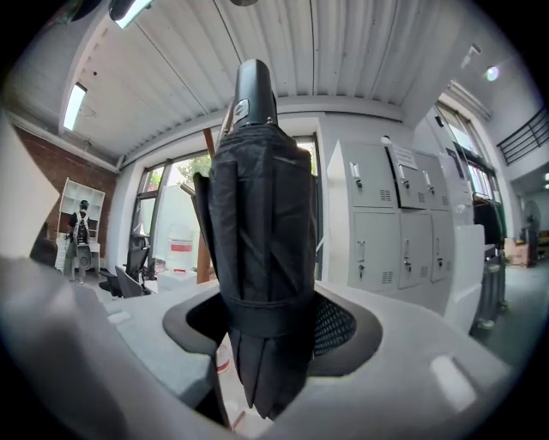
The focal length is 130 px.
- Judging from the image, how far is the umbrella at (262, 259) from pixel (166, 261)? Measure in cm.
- 133.5 cm
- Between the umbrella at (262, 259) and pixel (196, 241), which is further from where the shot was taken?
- Pixel (196, 241)
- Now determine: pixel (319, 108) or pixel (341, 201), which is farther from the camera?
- Pixel (319, 108)
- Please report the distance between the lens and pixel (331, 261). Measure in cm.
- 87.3 cm
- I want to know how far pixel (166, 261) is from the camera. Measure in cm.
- 93.8 cm
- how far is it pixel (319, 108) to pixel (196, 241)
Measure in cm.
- 194.8 cm
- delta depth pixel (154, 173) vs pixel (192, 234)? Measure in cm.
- 101.0 cm
